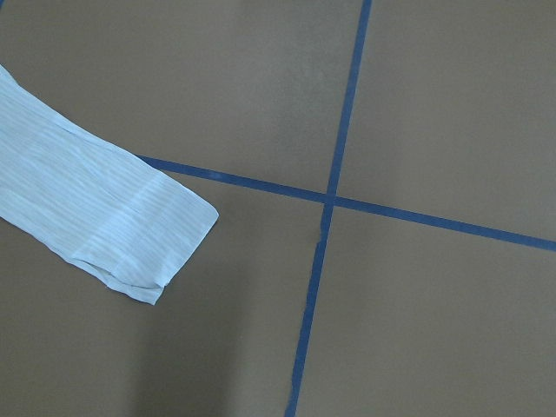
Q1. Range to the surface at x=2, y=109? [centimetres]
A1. Depth: 42.0 cm.

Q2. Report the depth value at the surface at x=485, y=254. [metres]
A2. The camera is 0.406 m from the surface at x=485, y=254.

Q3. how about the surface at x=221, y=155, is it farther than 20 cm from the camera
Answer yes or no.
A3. Yes

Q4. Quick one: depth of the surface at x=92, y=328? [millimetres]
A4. Its depth is about 383 mm.

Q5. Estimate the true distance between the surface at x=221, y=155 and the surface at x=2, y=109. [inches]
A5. Straight line: 9.3 in.

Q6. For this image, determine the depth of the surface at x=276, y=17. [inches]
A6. I'd say 17.6 in.

